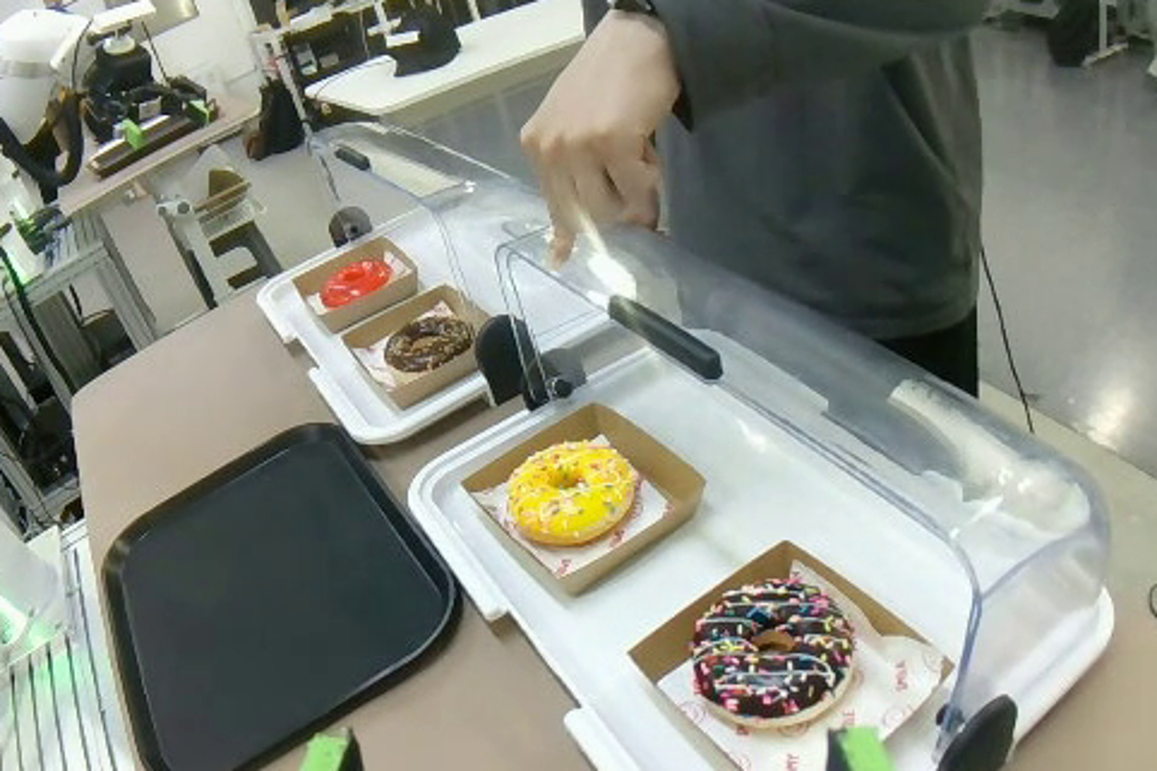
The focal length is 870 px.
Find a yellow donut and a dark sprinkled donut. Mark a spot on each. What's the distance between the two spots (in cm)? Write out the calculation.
Yellow donut: pixel (572, 488), depth ≈ 59.8 cm
Dark sprinkled donut: pixel (776, 642), depth ≈ 46.2 cm
Difference across the image ≈ 13.8 cm
Depth difference = 59.8 - 46.2 = 13.6 cm
Distance = √(difference across the image² + depth difference²) = √(13.8² + 13.6²) = 19.4 cm
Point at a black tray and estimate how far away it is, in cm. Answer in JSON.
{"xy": [274, 594], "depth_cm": 64.9}
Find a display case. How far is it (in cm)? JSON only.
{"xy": [834, 452], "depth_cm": 35.1}
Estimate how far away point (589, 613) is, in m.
0.556
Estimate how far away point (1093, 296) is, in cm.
194.7
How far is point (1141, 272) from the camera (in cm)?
196.8
